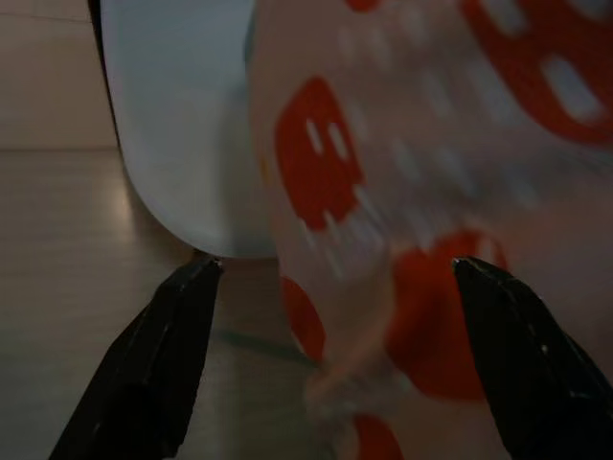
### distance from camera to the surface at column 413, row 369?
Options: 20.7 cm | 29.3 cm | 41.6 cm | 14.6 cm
14.6 cm

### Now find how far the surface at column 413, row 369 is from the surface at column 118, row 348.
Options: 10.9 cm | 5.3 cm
10.9 cm

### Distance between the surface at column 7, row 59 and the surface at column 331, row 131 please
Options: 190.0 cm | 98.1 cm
98.1 cm

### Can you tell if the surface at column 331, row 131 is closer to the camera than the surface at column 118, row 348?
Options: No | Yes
No

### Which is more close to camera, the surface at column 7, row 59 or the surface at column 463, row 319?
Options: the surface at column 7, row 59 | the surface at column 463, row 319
the surface at column 463, row 319

